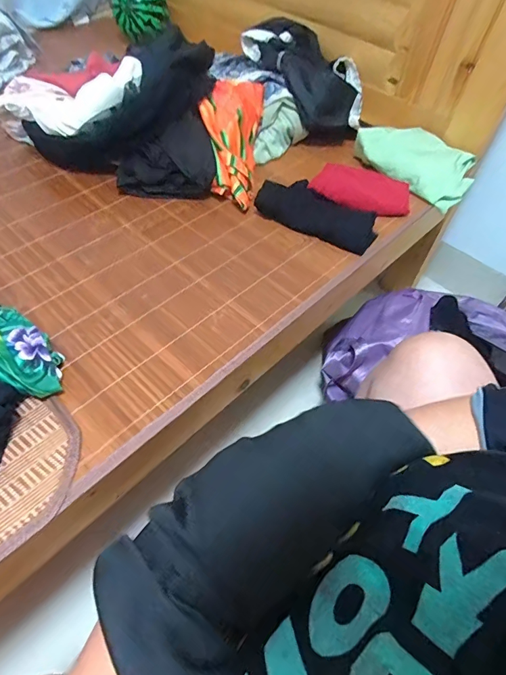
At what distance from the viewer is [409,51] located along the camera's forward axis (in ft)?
2.646

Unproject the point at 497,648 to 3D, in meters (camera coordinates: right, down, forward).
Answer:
(0.102, 0.129, 0.169)

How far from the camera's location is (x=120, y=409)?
1.547 feet

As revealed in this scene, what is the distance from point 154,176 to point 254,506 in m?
0.632

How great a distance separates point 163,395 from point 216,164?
0.436 meters

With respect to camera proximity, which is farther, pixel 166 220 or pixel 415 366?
pixel 166 220

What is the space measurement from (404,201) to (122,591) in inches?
28.54

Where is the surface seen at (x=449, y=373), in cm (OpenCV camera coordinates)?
(22.3, 4.0, 46.2)

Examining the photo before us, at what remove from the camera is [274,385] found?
39.05 inches

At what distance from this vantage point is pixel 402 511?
0.239 m

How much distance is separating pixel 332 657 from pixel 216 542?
0.285 ft

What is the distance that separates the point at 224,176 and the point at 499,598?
2.228 feet

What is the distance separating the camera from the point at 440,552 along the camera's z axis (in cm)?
20.8

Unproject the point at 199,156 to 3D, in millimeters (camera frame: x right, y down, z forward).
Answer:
(-93, -315, 709)

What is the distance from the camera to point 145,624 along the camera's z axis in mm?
201

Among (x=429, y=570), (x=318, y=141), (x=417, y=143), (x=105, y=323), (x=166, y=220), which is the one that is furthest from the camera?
(x=318, y=141)

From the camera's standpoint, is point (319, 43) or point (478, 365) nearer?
point (478, 365)

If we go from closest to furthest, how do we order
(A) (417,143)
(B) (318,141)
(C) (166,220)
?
(C) (166,220) → (A) (417,143) → (B) (318,141)

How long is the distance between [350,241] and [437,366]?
0.284 metres

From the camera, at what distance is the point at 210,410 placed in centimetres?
58.7

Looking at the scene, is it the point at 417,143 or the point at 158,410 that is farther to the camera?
the point at 417,143

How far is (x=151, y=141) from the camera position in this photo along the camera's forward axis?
70.7 centimetres

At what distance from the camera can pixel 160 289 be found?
1.953 feet
